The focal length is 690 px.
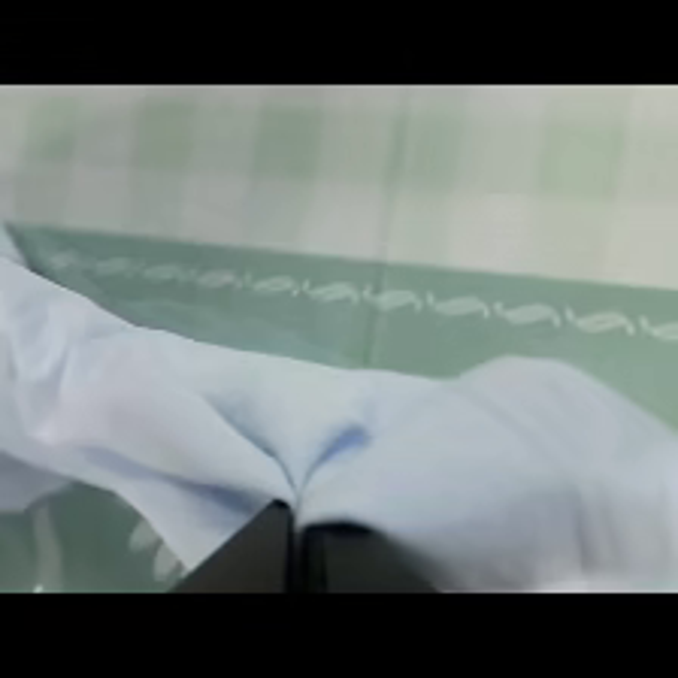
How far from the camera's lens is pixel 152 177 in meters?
0.43

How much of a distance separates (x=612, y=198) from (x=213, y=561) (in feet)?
1.01

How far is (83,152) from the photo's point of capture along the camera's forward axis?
44.4 cm

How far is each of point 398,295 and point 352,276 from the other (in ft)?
0.09

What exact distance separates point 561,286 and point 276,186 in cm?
16.9

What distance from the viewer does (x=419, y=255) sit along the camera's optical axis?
38.3 cm

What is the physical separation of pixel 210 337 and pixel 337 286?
83mm

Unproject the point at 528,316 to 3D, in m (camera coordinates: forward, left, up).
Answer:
(0.366, -0.123, 0.032)

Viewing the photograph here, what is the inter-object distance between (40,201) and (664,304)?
37.3 centimetres

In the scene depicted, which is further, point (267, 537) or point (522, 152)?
point (522, 152)

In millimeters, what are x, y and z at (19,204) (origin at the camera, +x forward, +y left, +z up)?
(456, 180, 113)

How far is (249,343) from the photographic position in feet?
1.34

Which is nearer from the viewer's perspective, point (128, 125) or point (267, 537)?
point (267, 537)

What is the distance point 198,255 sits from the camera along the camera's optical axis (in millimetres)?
420

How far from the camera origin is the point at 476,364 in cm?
37.2

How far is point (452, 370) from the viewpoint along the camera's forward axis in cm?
37.6

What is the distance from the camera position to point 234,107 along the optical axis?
41.6 centimetres

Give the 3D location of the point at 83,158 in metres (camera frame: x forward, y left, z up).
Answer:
(0.444, 0.135, 0.139)

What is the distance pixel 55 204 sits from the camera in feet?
1.47

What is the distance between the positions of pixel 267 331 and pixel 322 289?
4.1 centimetres
